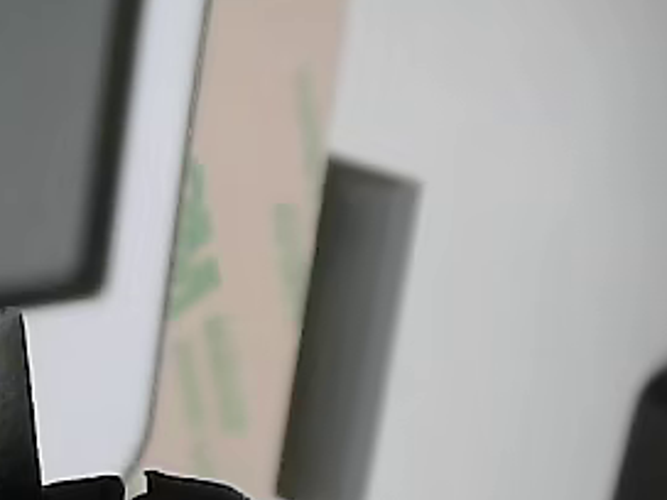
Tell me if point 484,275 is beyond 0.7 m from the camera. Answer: No
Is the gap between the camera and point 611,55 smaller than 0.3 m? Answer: No
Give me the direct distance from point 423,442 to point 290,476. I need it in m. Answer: 0.144 m
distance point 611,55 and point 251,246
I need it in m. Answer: 0.201 m
